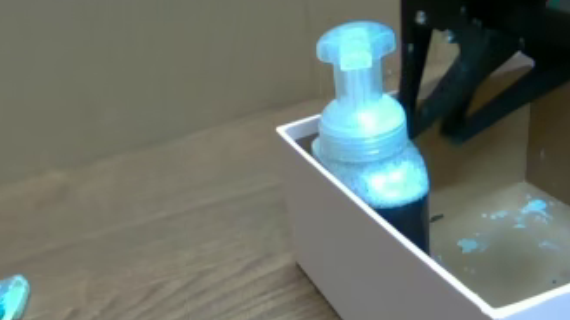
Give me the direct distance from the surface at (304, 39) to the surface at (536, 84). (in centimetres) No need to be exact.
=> It's about 33 cm.
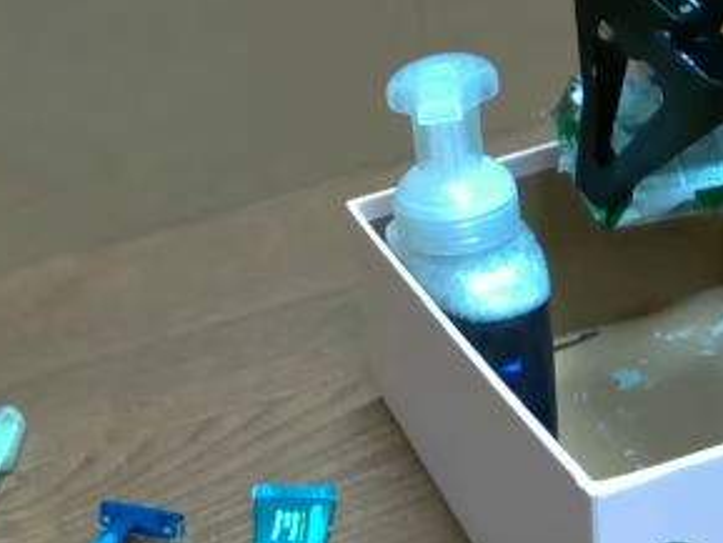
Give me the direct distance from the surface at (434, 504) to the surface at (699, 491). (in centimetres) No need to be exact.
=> It's about 15 cm.
